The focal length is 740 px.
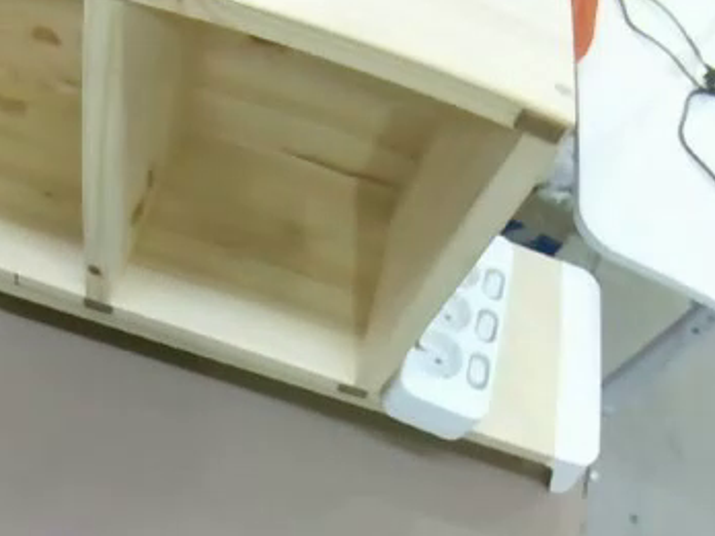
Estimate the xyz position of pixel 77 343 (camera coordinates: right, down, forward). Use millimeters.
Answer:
(-215, 55, 541)

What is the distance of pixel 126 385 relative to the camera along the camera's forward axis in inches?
21.07

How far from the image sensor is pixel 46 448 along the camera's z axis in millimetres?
488

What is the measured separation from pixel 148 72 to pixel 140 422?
261 millimetres

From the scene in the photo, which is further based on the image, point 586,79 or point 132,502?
point 586,79

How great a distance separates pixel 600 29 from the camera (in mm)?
1113

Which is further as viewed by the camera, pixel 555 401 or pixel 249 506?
pixel 555 401

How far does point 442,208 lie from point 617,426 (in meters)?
1.545

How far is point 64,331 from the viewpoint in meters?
0.543

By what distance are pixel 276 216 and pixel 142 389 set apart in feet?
0.551

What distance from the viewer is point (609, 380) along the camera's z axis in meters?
1.179

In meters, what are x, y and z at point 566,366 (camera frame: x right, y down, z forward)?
(0.177, 0.080, 0.610)

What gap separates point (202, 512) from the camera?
0.498 m

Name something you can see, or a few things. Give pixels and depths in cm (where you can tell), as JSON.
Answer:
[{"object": "cable", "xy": [703, 83]}, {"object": "power strip", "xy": [457, 354], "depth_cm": 53.1}]

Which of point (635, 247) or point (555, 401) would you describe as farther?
point (635, 247)

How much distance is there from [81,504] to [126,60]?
1.015 ft

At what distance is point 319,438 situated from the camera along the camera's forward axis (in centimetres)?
55.9

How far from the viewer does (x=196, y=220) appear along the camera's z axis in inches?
21.74
